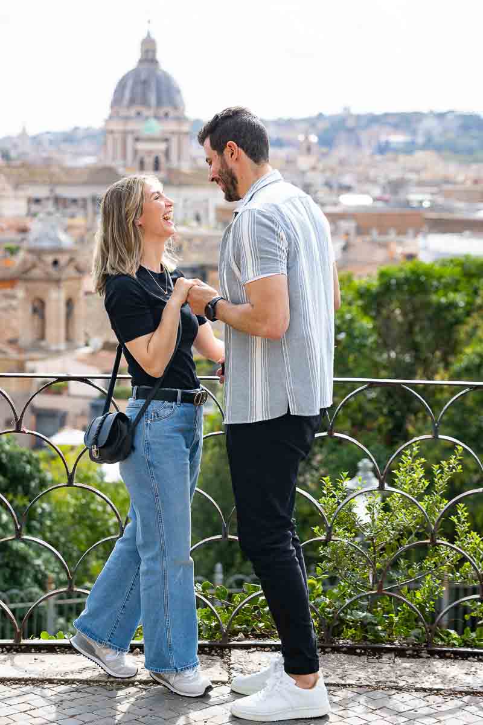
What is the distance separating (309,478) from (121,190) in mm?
16020

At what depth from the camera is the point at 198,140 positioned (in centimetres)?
313

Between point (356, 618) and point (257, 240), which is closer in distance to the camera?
point (257, 240)

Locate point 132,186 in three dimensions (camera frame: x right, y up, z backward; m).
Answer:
(-0.30, 0.48, -3.25)

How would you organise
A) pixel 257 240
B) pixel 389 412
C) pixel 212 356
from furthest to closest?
pixel 389 412 > pixel 212 356 > pixel 257 240

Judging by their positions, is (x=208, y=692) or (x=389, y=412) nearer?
(x=208, y=692)

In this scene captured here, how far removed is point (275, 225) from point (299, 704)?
4.25ft

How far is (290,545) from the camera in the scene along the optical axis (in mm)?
3172

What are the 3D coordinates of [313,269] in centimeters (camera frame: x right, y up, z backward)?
(19, 24, -311)

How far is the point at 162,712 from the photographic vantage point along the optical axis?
324 cm

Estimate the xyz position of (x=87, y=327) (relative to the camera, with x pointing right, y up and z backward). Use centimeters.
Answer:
(-803, 181, -6188)

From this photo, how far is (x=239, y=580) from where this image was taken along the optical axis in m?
17.1

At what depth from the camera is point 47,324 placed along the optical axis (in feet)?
190

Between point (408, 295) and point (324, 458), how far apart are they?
5817 mm

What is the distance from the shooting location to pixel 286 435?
3.11 m

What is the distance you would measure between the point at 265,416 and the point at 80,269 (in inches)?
2332

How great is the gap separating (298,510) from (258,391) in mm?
14598

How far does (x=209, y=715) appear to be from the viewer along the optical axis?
3.24m

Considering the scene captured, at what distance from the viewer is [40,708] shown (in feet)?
10.7

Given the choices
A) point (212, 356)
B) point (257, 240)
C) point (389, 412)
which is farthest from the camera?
point (389, 412)

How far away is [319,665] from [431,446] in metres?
15.4

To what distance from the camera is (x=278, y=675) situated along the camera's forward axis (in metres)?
3.26

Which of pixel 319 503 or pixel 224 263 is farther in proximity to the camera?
pixel 319 503
